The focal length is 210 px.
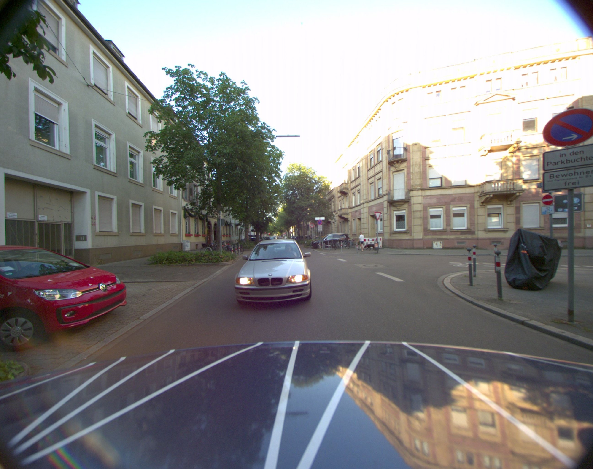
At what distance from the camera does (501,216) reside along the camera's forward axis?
1632 cm

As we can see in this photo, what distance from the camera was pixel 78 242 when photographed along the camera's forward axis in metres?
10.2

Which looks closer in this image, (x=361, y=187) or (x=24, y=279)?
(x=24, y=279)

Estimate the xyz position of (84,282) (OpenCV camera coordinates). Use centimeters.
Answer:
(-393, 84, 383)

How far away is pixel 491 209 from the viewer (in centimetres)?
1632

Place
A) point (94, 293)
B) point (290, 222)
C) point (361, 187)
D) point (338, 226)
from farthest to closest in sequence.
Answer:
point (290, 222) → point (338, 226) → point (361, 187) → point (94, 293)

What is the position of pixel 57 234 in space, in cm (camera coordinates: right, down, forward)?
(-1142, -11, 992)

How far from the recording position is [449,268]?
969cm

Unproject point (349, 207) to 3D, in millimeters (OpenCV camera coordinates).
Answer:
(7234, -4178, 29367)

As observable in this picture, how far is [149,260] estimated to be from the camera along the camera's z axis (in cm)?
1361

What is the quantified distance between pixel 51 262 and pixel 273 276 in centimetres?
433

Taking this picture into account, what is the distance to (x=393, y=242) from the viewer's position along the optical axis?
18.8 metres

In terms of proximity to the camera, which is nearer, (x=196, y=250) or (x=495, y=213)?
(x=495, y=213)

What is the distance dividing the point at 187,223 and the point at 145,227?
25.0 feet

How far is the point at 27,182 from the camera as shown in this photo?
309 inches

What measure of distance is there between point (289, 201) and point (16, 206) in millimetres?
30937

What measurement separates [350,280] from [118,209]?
45.1ft

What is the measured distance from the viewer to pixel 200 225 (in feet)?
84.4

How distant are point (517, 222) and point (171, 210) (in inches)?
1108

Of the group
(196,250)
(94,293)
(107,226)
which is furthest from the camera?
(196,250)

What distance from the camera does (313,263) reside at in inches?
458

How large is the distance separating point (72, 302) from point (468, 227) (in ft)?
72.4

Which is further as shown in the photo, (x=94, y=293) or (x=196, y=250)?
(x=196, y=250)
